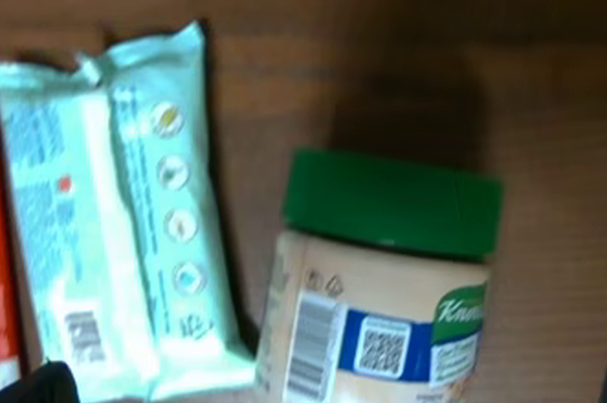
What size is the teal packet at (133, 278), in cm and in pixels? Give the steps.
True size ≈ 12.9 cm
Opposite edges: (96, 57), (154, 400)
Apparent size = sqrt((154 - 96)^2 + (400 - 57)^2) = 348 px
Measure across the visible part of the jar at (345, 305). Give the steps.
True size ≈ 6.0 cm
Opposite edges: (268, 292), (479, 329)
Apparent size = sqrt((479 - 268)^2 + (329 - 292)^2) = 214 px
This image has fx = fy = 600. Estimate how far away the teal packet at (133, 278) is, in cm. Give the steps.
Distance = focal length * true size / apparent size = 600 * 12.9 / 348 = 22.2 cm
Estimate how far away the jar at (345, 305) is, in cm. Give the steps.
Distance = focal length * true size / apparent size = 600 * 6.0 / 214 = 16.8 cm
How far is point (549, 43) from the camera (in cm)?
21.2
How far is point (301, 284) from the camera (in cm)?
16.1
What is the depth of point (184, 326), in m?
0.21
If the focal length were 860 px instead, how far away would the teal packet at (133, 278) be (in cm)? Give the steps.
Distance = focal length * true size / apparent size = 860 * 12.9 / 348 = 31.9 cm
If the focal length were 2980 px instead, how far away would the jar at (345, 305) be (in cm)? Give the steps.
Distance = focal length * true size / apparent size = 2980 * 6.0 / 214 = 83.6 cm
